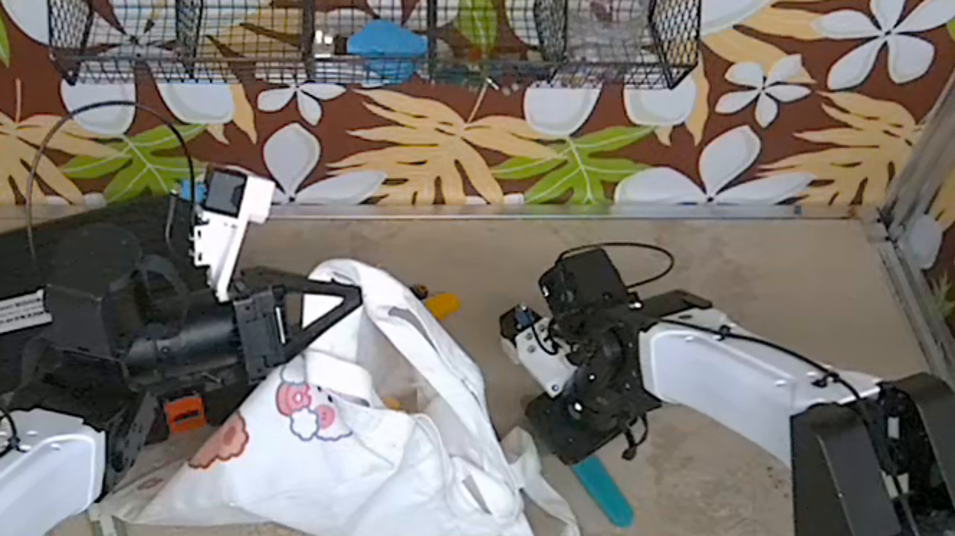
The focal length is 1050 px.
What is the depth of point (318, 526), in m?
0.848
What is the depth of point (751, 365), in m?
0.664
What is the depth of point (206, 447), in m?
0.859
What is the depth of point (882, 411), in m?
0.604
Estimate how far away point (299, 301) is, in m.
0.780
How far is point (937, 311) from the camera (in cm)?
120.9
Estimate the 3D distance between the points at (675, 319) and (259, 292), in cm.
29.9
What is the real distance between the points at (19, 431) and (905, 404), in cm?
51.1
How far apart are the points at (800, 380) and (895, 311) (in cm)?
63.4
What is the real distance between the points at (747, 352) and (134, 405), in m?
0.402
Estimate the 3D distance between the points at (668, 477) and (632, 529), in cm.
6.7
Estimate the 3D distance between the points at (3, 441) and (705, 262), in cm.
84.7
